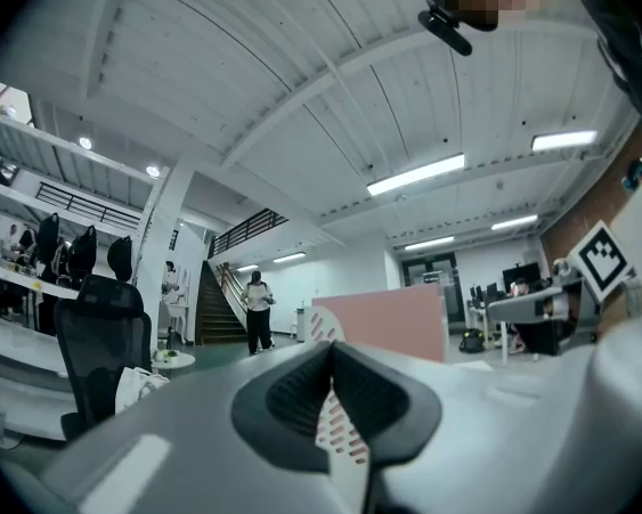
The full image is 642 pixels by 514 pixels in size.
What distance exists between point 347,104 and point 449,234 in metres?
3.648

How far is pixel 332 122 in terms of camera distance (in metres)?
1.510

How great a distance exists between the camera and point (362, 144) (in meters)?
1.755

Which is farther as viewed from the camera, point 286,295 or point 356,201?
point 286,295

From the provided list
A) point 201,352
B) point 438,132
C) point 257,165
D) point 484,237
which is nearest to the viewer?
point 438,132

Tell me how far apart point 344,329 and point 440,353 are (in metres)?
0.147

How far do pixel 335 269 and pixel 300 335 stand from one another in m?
1.778

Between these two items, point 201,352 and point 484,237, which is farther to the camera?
point 484,237

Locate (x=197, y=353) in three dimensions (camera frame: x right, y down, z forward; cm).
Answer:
(-204.2, 159.6, 229.1)

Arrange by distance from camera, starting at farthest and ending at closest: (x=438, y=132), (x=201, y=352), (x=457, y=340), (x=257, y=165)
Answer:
(x=457, y=340), (x=201, y=352), (x=257, y=165), (x=438, y=132)

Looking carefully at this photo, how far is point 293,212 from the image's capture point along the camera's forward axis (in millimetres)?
2816

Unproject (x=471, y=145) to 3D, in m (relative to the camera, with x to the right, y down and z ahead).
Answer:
(1.885, -1.422, 1.503)

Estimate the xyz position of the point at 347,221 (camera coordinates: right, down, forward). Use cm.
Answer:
(53.6, -72.8, 346.1)

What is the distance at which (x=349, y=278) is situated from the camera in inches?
152.39

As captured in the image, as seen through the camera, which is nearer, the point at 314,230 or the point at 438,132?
the point at 438,132

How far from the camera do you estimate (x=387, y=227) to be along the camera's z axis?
369.2 centimetres

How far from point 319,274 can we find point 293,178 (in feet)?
8.358

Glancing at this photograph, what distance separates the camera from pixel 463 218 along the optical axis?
10.411ft

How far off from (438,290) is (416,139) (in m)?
2.223

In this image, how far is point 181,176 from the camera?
4.739 feet

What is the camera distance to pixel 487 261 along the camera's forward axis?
3.580 m

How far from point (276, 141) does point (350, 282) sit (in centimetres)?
306.1

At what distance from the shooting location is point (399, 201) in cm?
216.8
